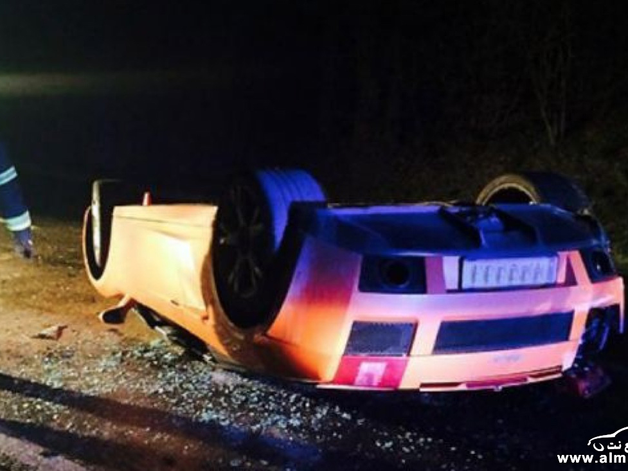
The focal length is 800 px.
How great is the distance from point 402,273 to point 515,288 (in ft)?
1.73

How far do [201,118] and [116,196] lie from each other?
783 inches

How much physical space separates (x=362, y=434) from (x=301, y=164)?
15.8 meters

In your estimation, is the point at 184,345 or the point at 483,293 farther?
the point at 184,345

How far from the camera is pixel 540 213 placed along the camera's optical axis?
3.84 meters

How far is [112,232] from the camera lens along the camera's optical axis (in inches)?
206

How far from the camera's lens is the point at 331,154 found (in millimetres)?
18849

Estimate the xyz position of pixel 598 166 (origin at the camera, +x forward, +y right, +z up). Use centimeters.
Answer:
(1345, 472, 115)

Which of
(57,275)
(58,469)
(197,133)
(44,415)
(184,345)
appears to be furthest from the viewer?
(197,133)

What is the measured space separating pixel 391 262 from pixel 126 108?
2657 centimetres

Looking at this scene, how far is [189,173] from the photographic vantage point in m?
22.1

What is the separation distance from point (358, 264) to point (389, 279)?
14cm

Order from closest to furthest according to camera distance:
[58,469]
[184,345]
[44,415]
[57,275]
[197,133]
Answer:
1. [58,469]
2. [44,415]
3. [184,345]
4. [57,275]
5. [197,133]

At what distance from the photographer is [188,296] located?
13.7ft

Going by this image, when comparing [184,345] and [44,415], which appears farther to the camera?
[184,345]

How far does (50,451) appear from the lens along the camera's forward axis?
3453mm

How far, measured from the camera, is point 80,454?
343 centimetres

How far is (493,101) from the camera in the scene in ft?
50.7

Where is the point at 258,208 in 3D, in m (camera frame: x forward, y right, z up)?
(3.56, -0.25, 0.12)

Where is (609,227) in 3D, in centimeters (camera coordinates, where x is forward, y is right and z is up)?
(1170, 427, 11)

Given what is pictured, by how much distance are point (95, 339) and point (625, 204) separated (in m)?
9.32

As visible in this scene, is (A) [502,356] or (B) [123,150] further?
(B) [123,150]

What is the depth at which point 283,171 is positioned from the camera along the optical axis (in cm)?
369
